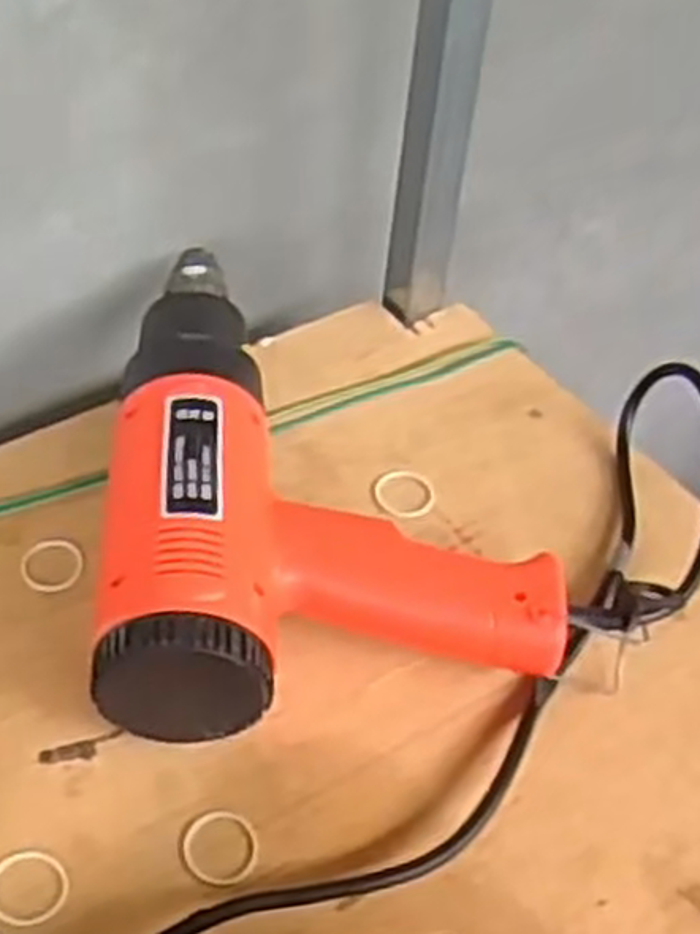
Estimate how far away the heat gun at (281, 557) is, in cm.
54.8
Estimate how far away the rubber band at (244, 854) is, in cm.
45.1
